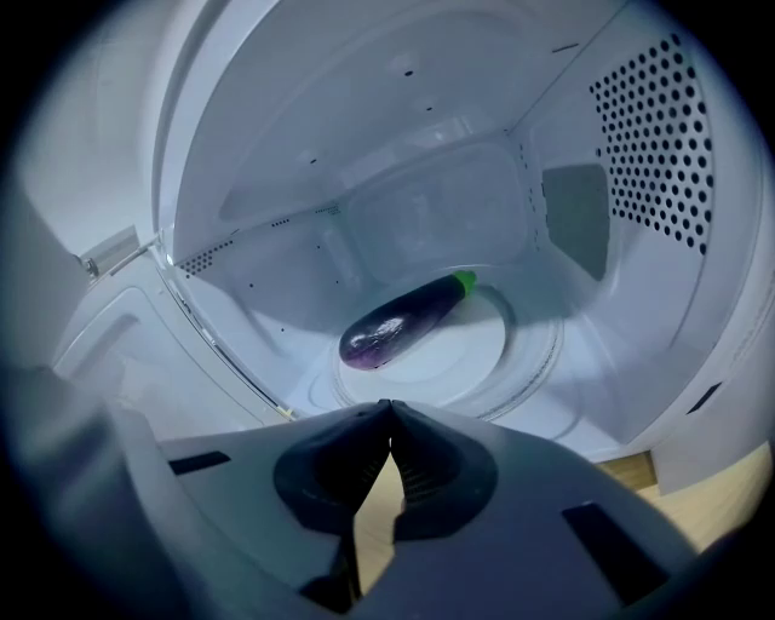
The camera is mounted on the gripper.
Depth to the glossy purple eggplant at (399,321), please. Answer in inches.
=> 6.3 inches.
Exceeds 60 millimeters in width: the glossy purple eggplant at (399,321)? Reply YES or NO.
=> NO.
